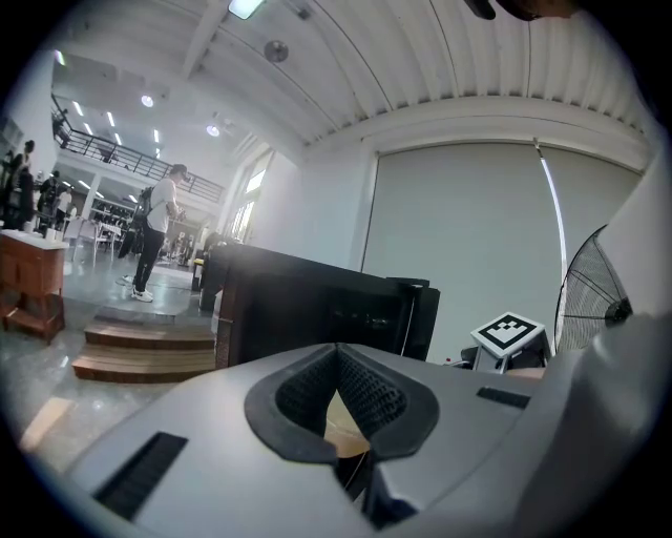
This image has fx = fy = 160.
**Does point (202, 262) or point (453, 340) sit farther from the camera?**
point (202, 262)

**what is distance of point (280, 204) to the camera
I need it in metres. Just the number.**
2.66

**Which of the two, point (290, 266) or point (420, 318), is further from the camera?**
point (420, 318)

